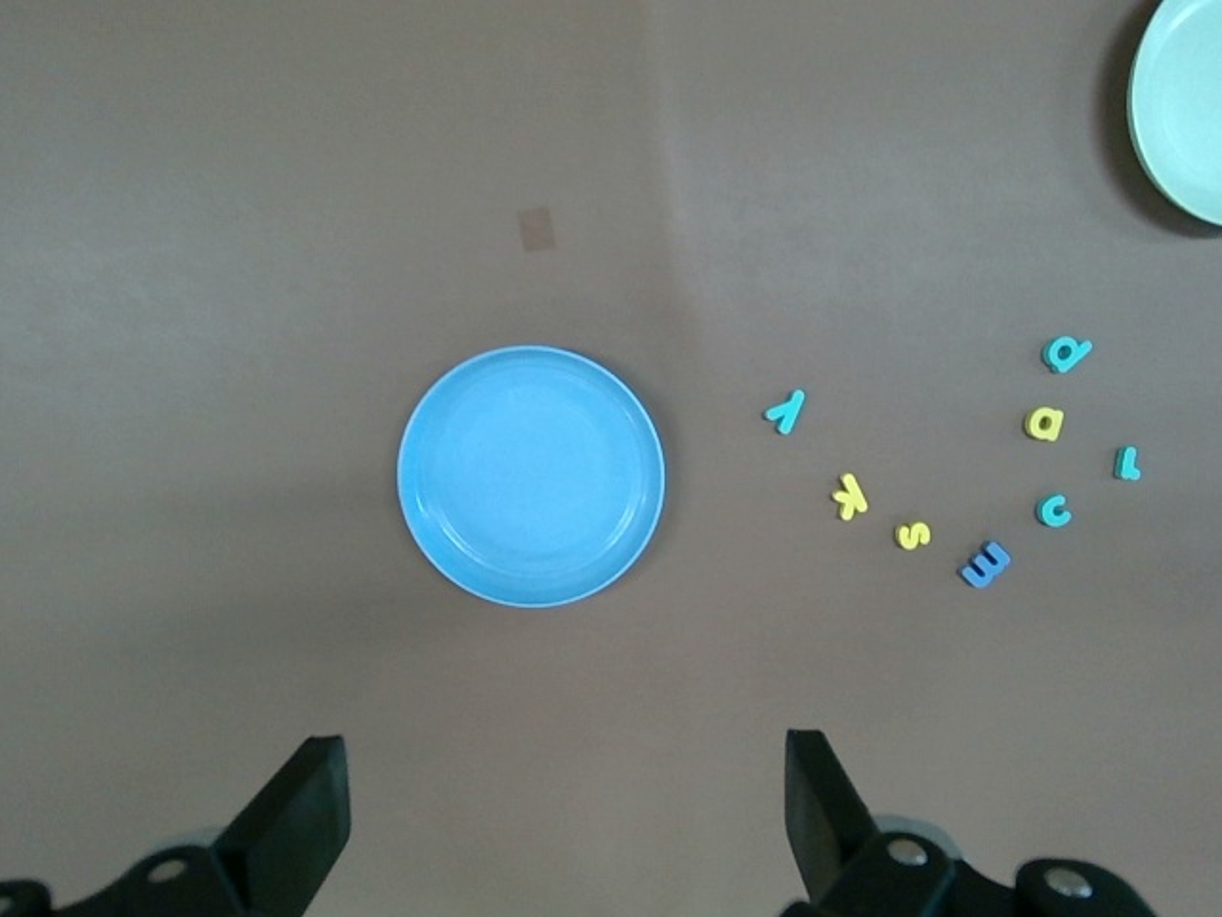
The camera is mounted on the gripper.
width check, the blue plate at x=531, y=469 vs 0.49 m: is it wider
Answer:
No.
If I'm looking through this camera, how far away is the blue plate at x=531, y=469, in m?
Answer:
Around 0.567 m.
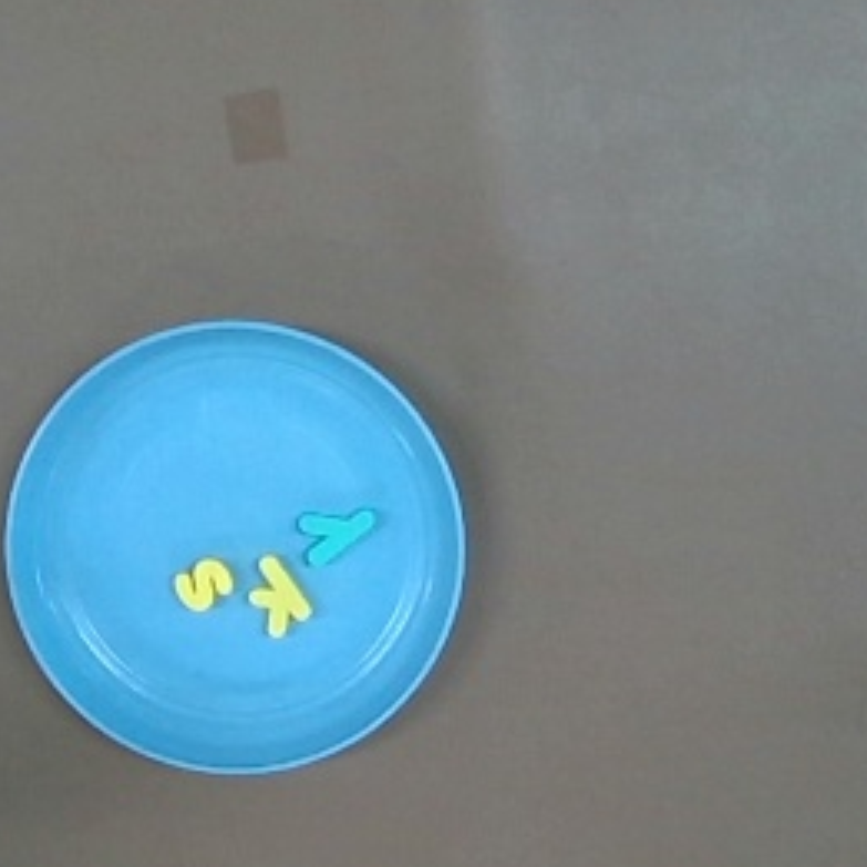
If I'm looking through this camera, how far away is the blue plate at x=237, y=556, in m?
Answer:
Around 0.573 m.
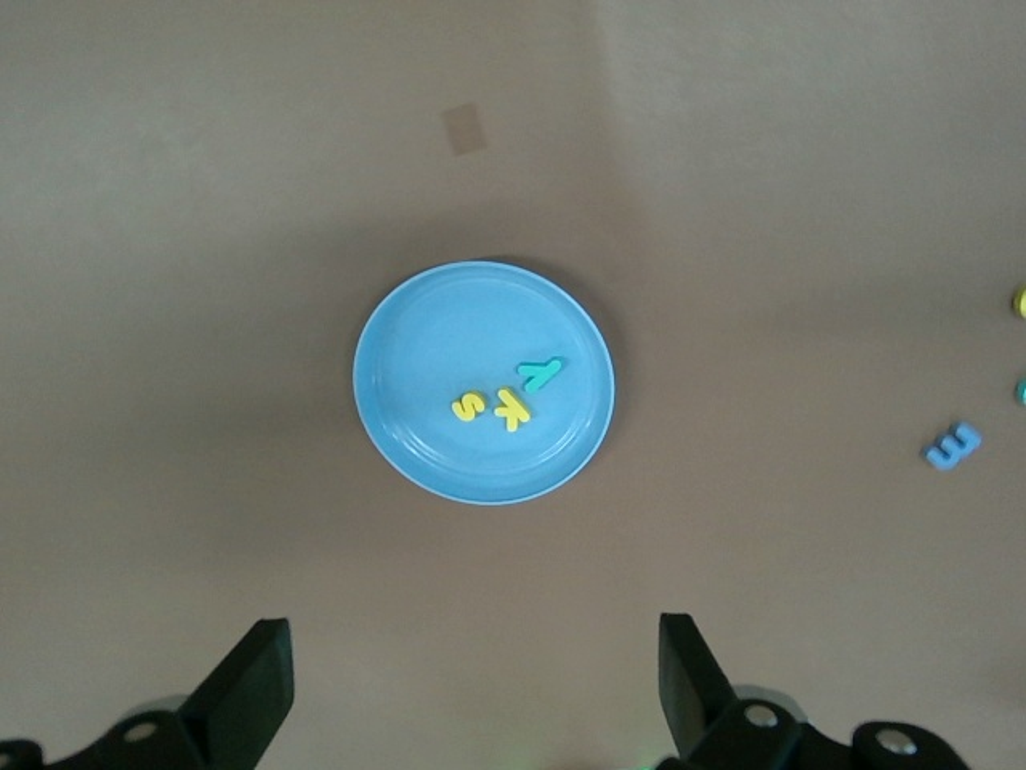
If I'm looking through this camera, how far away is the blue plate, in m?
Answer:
Around 0.469 m.
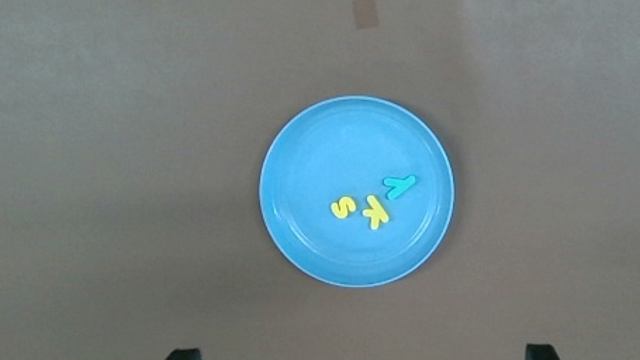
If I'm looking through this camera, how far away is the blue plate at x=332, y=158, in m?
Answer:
Around 0.570 m.
